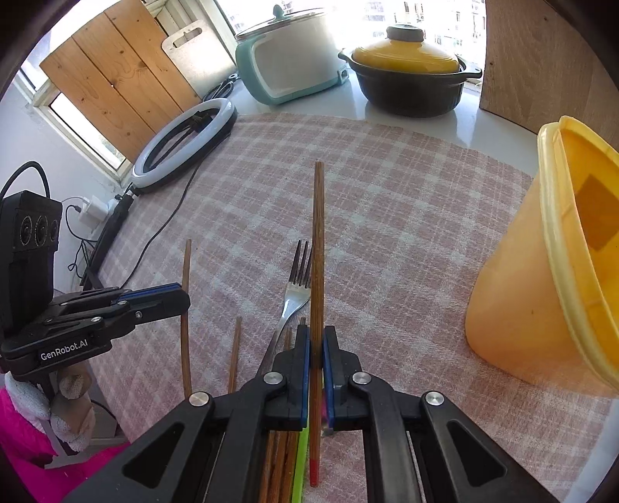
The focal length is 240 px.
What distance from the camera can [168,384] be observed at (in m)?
0.204

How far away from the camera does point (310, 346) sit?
10.9 centimetres

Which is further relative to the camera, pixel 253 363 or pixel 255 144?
pixel 255 144

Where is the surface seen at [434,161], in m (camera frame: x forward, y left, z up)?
(0.215, -0.134, 0.116)

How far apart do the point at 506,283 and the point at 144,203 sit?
1.632 ft

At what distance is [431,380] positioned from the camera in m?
0.147

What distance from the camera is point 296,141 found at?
282 millimetres

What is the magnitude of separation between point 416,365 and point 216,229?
0.805 ft

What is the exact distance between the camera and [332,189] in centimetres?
23.4

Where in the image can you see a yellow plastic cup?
(542,290)

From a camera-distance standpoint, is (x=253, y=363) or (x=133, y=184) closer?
(x=253, y=363)

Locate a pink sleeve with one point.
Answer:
[23,433]

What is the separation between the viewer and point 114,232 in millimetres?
342

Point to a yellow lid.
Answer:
[406, 56]

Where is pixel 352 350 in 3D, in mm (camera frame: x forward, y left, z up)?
(174, -32, -63)

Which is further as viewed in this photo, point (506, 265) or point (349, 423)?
point (506, 265)

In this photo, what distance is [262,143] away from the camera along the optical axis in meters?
0.300

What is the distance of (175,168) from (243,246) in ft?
0.705

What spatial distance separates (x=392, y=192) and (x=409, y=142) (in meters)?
0.084

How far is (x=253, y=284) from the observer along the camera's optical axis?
219 millimetres
